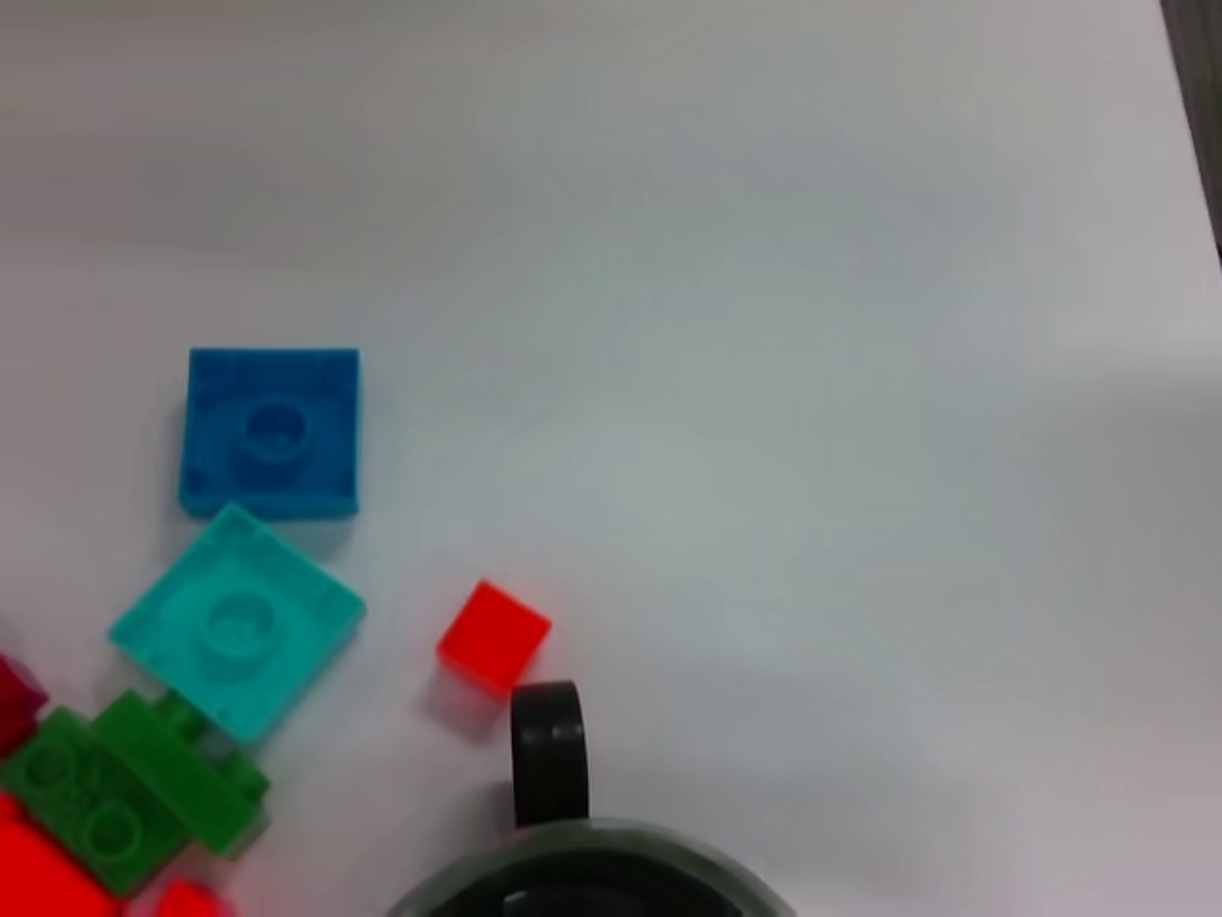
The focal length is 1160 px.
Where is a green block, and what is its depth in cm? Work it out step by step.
Position in the image: (214, 797)
Opposite edges: (121, 697), (257, 833)
Apparent span = √((257 - 121)² + (833 - 697)²) = 192 px
Actual span ≈ 3.2 cm
Depth = focal length · actual span / apparent span = 1160 · 3.2 / 192 = 19.3 cm
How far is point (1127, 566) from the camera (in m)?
0.24
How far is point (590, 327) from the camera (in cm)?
24.7
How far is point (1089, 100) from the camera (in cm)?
28.0
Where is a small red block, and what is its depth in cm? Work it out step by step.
Position in the image: (489, 644)
Opposite edges: (469, 677), (516, 601)
Apparent span = √((516 - 469)² + (677 - 601)²) = 89 px
Actual span ≈ 1.6 cm
Depth = focal length · actual span / apparent span = 1160 · 1.6 / 89 = 20.9 cm
